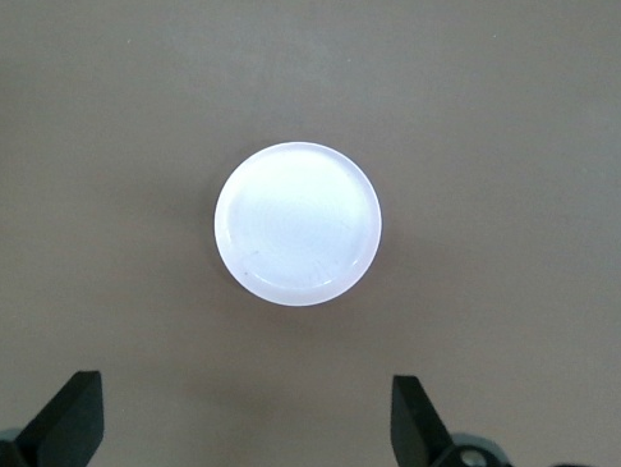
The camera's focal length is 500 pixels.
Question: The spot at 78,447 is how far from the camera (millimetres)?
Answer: around 133 mm

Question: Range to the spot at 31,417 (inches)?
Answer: around 23.7 in

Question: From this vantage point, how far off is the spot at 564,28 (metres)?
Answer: around 0.534 m

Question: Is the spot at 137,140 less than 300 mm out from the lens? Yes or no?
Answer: no

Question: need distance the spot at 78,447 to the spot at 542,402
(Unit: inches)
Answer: around 24.4 in

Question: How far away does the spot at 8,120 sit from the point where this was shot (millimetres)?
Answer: around 527 mm

